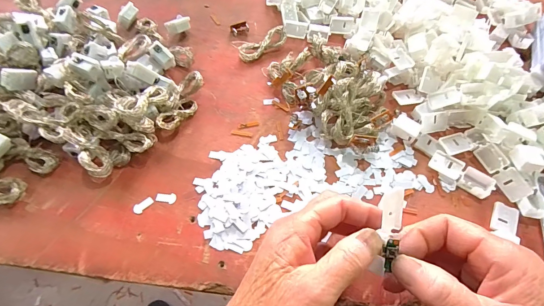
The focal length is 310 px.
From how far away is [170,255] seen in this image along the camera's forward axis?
255 millimetres

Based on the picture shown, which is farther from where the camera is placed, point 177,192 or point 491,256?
point 177,192

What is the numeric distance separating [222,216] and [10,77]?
0.243 meters

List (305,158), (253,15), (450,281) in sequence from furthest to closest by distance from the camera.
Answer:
(253,15) > (305,158) > (450,281)

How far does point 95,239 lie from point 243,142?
0.153 metres

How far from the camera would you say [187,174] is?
29.3 cm

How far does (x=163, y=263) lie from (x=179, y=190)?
0.063 metres

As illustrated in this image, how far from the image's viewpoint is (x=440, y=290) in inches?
6.63

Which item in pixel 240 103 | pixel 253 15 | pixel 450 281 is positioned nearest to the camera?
pixel 450 281

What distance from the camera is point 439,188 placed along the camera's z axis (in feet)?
0.959

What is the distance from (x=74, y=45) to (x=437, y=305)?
0.417m

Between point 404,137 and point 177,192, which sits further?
point 404,137

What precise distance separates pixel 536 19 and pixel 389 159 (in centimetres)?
28.7

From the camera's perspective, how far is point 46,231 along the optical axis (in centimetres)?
26.2

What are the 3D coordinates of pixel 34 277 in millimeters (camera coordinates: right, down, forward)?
(-570, 297, 748)

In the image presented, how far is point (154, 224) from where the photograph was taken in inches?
10.56

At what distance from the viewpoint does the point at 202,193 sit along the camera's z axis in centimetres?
28.3

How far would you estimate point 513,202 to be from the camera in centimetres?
28.3

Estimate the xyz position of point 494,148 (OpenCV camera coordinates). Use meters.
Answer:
(0.210, -0.005, 0.297)

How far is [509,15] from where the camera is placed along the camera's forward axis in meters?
0.384

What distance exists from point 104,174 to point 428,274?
0.266 m

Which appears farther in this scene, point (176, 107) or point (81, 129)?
point (176, 107)

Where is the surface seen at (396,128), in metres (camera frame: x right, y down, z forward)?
(0.126, -0.024, 0.316)
